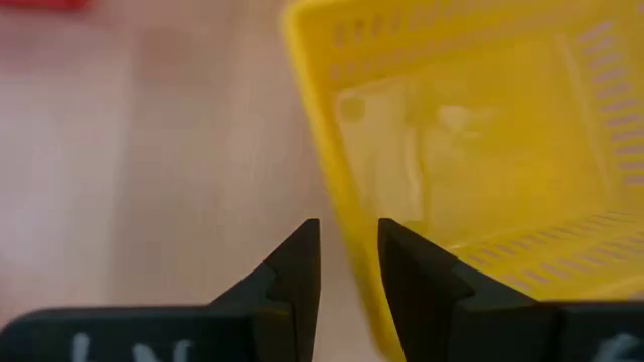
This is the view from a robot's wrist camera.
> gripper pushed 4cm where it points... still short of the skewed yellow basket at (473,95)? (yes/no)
yes
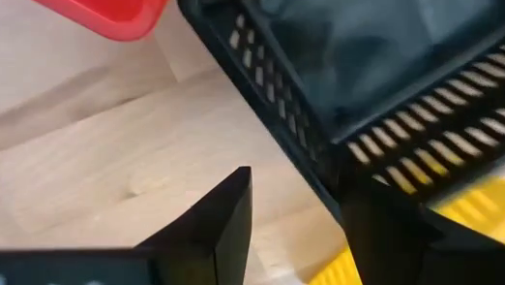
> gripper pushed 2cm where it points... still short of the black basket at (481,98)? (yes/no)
yes
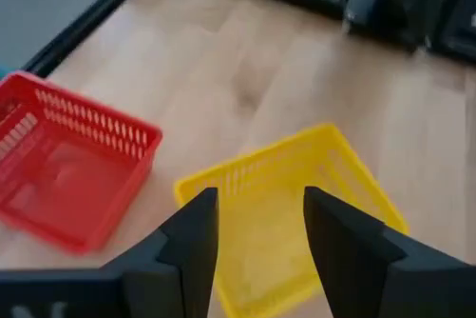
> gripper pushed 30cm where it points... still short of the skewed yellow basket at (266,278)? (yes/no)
no
